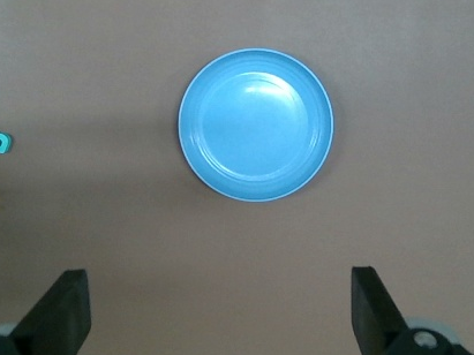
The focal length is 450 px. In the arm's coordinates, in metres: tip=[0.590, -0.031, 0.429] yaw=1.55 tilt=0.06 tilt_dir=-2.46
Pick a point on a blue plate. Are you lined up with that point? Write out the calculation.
Blue plate: at (256, 112)
Going straight down, the gripper lands at: (251, 133)
Gap right in the image ≈ 0.007 m
Gap up in the image ≈ 0.028 m
Image right, in the arm's axes = (cos(yaw), sin(yaw)) = (cos(1.55), sin(1.55)) = (0.021, 1.000)
Image up, in the arm's axes = (-sin(yaw), cos(yaw)) = (-1.000, 0.021)
Move = gap right × image right + gap up × image up = 0.007 × (0.021, 1.000) + 0.028 × (-1.000, 0.021) = (-0.028, 0.008) m
Goal = tip + move = (0.590, -0.031) + (-0.028, 0.008) = (0.562, -0.023) m
Distance to move = √((-0.028)² + 0.008²) = 0.029 m
Lined up (within 0.02 m)? 0.029 ≥ 0.02, so no
